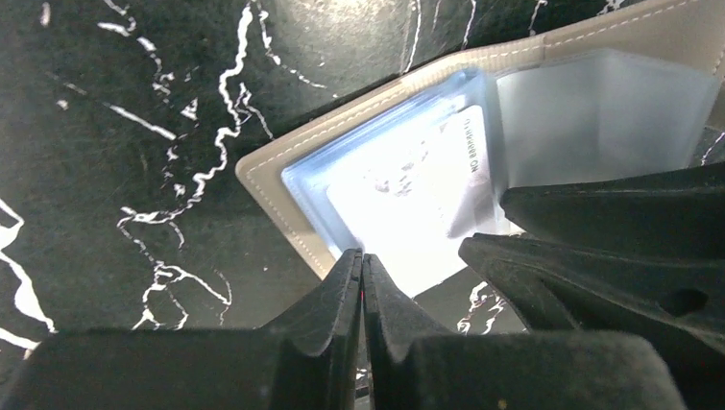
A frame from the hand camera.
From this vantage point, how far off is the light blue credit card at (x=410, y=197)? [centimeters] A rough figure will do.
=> Roughly 15 centimeters.
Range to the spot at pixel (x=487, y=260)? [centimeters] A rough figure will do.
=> About 15 centimeters.
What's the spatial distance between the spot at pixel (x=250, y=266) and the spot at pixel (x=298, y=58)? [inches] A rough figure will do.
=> About 4 inches apart.
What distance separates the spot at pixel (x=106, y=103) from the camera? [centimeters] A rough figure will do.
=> 11 centimeters from the camera.
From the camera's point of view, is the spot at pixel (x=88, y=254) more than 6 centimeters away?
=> Yep
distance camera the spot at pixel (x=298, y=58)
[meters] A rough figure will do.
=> Around 0.11 meters.
